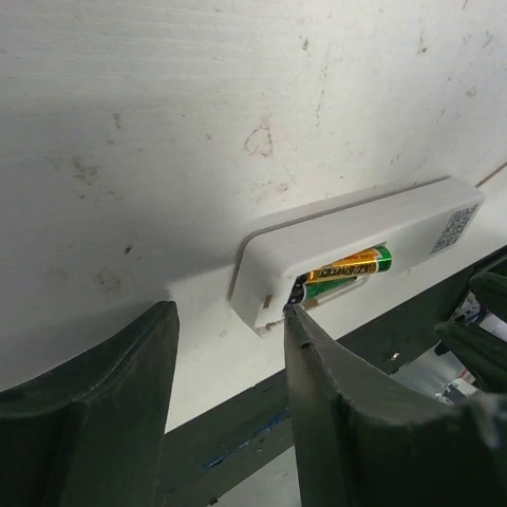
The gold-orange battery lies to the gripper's right.
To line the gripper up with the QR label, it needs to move 11.1 centimeters right.
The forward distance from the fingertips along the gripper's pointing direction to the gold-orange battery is 3.1 centimeters.
